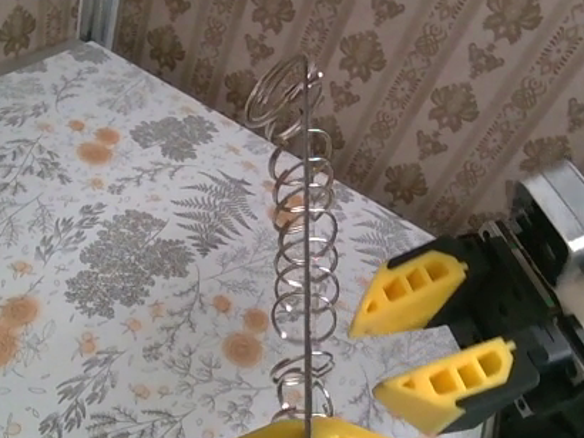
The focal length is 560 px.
Estimate how far from the lens the point at 232,276 is.
[A] 60 centimeters
[B] 117 centimeters
=> [A] 60 centimeters
The point at 177,44 to the point at 158,204, how far?
[A] 34 centimeters
[B] 117 centimeters
[C] 77 centimeters
[D] 51 centimeters
=> [A] 34 centimeters
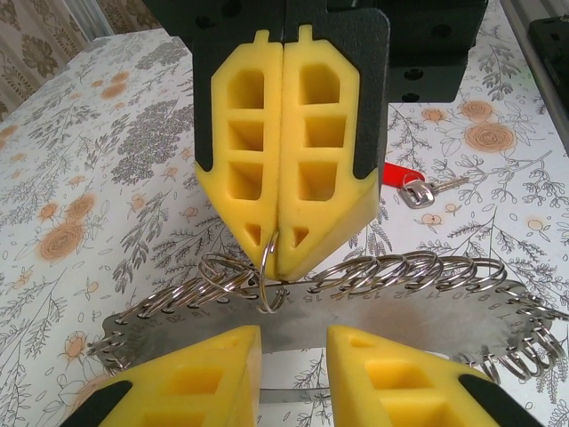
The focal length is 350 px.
Estimate how far from the lens the point at 384,283 is.
[A] 6 centimeters
[B] 11 centimeters
=> [B] 11 centimeters
The point at 113,89 to the point at 274,229, how far?
[A] 36 centimeters
[B] 53 centimeters
=> [B] 53 centimeters
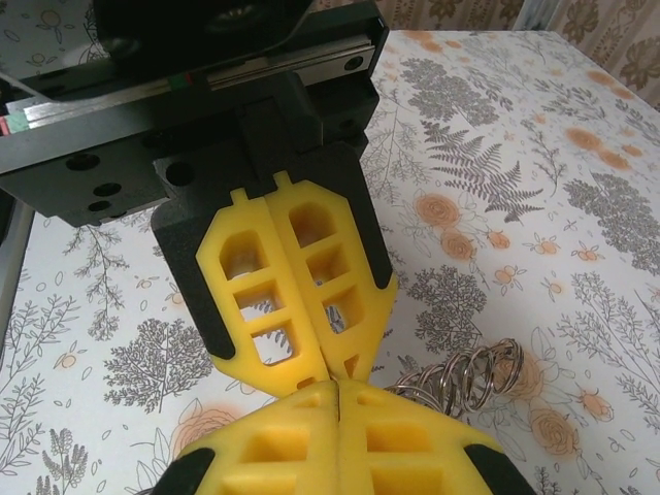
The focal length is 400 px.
Estimate how far from the lens the point at 53,465 is.
[A] 21 centimeters
[B] 12 centimeters
=> [A] 21 centimeters
The point at 296,61 to the point at 195,297, how far?
[A] 15 centimeters
[B] 31 centimeters
[C] 65 centimeters
[D] 7 centimeters
=> [D] 7 centimeters
